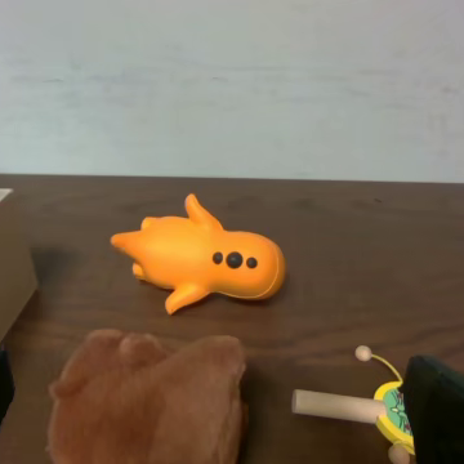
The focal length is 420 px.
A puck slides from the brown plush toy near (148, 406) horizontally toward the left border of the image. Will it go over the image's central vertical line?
No.
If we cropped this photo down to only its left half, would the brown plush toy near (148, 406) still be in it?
Yes.
